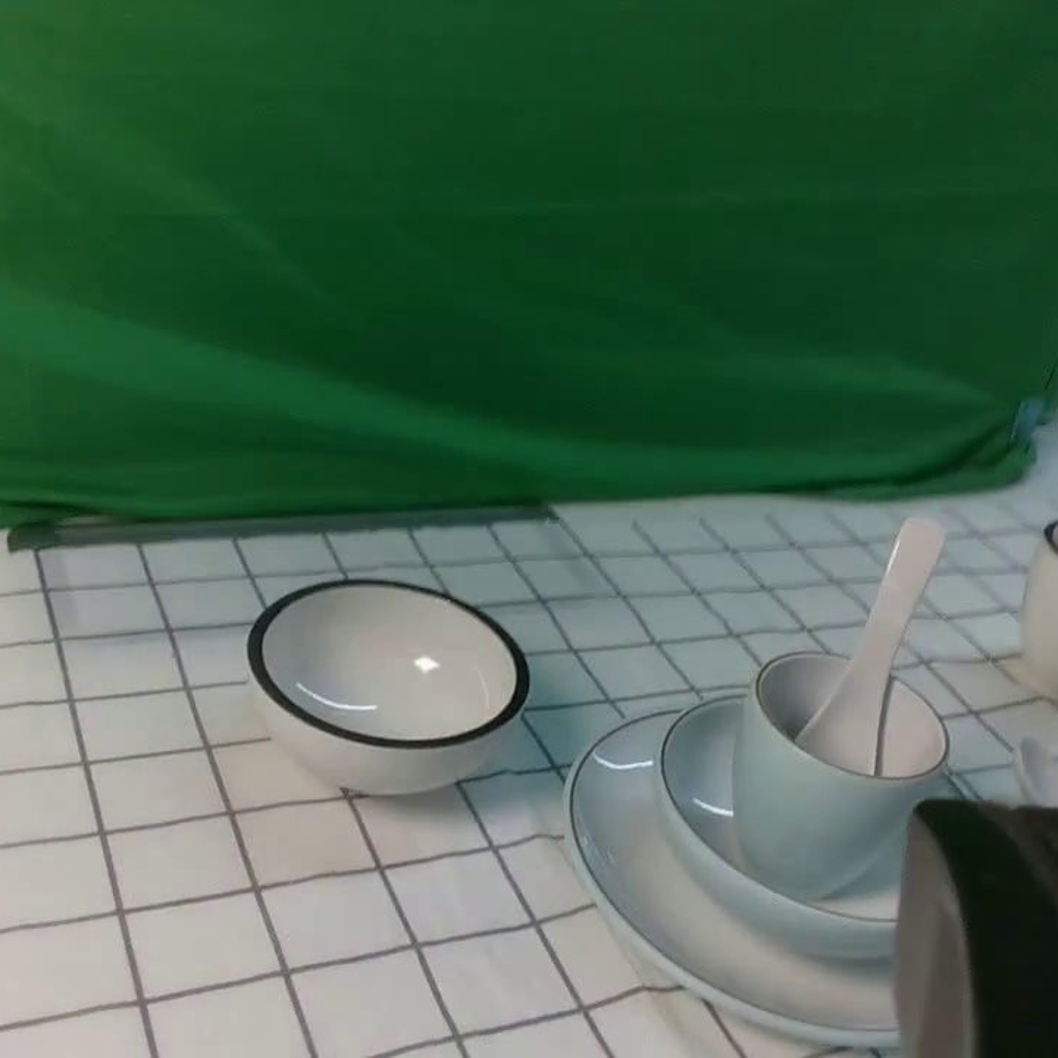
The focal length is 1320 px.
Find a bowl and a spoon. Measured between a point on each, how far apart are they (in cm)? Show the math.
Bowl: at (387, 666), depth: about 55.9 cm
Spoon: at (844, 729), depth: about 51.0 cm
Gap across the image: about 18.1 cm
Depth gap = 55.9 - 51.0 = 4.9 cm
Total distance = sqrt(gap across the image^2 + depth gap^2) = sqrt(18.1^2 + 4.9^2) = 18.8 cm
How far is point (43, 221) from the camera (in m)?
0.600
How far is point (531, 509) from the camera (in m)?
0.765
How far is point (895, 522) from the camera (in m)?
0.846
